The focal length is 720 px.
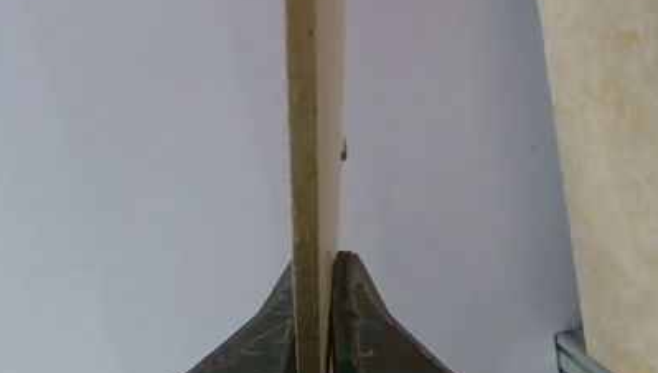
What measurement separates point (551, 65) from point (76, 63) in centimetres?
43.1

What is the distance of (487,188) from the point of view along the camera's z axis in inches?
29.00

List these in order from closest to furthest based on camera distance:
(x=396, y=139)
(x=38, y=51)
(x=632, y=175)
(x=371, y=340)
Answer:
(x=371, y=340), (x=632, y=175), (x=38, y=51), (x=396, y=139)

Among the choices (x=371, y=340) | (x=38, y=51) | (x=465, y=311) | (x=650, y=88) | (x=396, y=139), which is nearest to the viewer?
(x=371, y=340)

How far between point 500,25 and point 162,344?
458 mm

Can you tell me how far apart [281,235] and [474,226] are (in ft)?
0.661

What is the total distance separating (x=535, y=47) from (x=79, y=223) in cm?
47.6

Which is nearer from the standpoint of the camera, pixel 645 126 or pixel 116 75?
pixel 645 126

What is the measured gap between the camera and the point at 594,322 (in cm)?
69.4

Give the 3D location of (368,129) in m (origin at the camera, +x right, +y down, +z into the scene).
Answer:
(0.039, -0.056, 0.701)

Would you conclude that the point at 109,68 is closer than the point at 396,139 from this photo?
Yes

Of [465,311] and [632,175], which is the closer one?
[632,175]

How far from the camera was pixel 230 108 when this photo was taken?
67.2cm

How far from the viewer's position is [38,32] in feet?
2.056

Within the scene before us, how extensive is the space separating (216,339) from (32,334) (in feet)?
0.562

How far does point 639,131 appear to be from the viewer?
1.785 feet

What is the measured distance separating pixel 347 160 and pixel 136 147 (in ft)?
0.658

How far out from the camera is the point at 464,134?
72.0cm

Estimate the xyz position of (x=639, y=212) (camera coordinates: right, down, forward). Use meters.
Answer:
(0.251, 0.021, 0.571)

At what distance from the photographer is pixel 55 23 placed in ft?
2.061

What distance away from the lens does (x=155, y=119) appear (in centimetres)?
66.1

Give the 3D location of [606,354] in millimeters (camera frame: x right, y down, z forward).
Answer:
(269, 162, 689)

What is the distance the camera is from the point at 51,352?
0.682 meters
